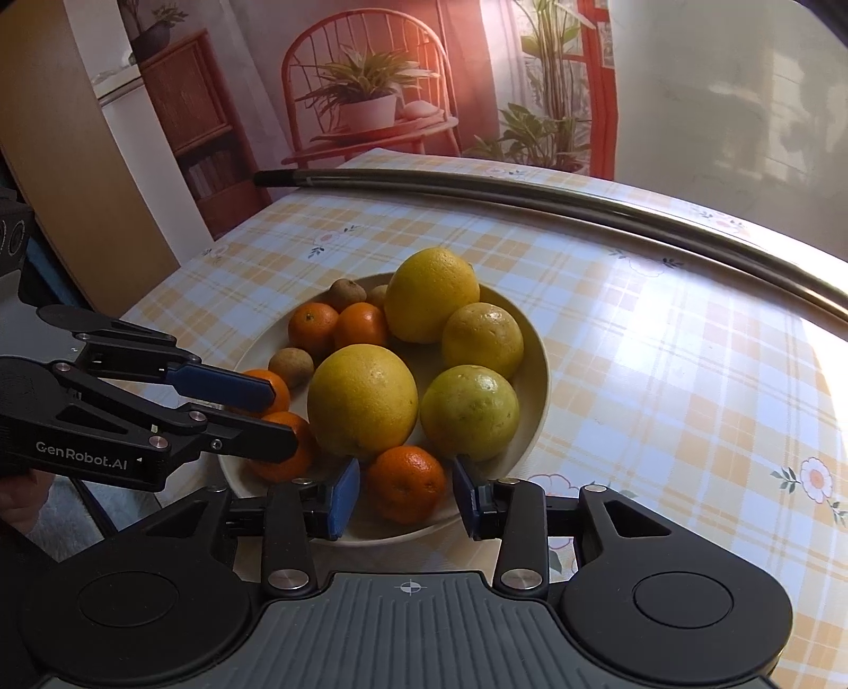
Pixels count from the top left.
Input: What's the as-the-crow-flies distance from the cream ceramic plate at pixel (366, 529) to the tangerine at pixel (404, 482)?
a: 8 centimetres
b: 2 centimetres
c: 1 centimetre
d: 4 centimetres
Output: d
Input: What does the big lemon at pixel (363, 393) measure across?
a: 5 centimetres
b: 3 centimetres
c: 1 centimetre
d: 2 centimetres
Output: a
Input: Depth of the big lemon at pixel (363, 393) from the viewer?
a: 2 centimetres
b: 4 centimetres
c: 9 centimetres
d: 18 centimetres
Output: d
